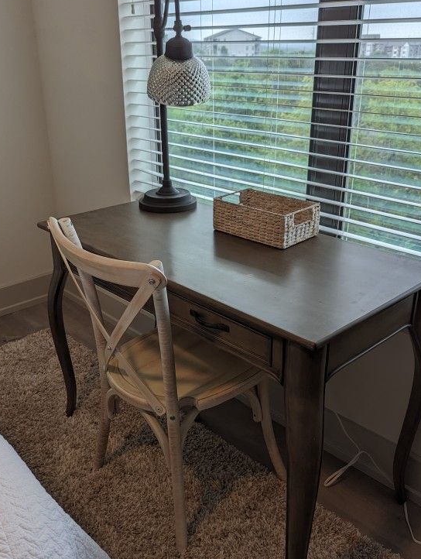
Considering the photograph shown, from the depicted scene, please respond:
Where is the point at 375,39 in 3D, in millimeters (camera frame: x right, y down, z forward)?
(457, -662, 1482)

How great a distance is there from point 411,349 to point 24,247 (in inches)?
84.2

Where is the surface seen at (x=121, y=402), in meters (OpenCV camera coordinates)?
(-0.34, 0.48, 2.08)

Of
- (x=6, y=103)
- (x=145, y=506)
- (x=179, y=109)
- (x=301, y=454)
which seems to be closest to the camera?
(x=301, y=454)

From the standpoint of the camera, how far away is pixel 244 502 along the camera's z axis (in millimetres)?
1619

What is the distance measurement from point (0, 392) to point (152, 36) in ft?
5.15

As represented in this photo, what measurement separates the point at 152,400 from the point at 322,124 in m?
0.98

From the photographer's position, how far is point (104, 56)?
230 centimetres

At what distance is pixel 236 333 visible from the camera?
1.22 m

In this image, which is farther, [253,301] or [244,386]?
[244,386]

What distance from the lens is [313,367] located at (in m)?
1.07

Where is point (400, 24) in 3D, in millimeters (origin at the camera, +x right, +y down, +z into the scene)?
(508, -681, 1432)

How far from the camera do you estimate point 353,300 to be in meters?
1.19

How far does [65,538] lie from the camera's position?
94 cm

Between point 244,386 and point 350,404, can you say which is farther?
point 350,404

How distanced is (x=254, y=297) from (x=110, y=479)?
0.89m

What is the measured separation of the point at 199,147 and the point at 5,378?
4.12 ft

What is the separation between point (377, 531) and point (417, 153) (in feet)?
3.55

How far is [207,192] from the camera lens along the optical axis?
7.14 ft

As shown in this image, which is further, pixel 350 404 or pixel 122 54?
pixel 122 54

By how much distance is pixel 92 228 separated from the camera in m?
1.71

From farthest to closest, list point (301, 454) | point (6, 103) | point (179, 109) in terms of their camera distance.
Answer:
point (6, 103), point (179, 109), point (301, 454)

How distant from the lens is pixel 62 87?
2.62m
